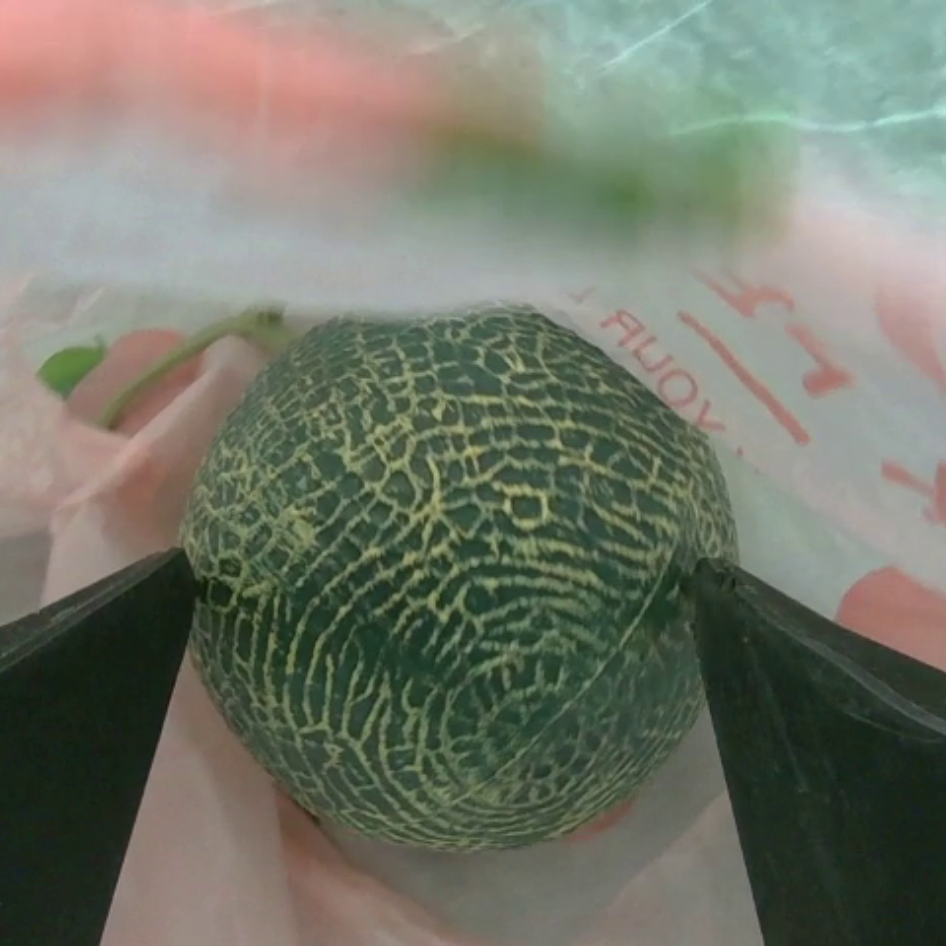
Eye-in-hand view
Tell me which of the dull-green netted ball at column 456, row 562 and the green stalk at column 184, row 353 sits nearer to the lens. The dull-green netted ball.
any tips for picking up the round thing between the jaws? hold it evenly from both sides with a firm but gentle grip so it doesn't roll away or get bruised.
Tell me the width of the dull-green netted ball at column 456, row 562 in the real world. 3.3 inches.
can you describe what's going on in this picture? two black gripper jaws are on either side of a round, dark green thing with a pale netted pattern, which looks like a melon. it's sitting on a thin, whitish-pink sheet or bag with red printing, and part of the view up top is blurred. a greenish surface with pale streaks shows in the upper right corner.
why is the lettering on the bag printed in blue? it isn't blue, the lettering on the bag is a reddish colour.
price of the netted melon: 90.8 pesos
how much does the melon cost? the melon costs 90.8 pesos.
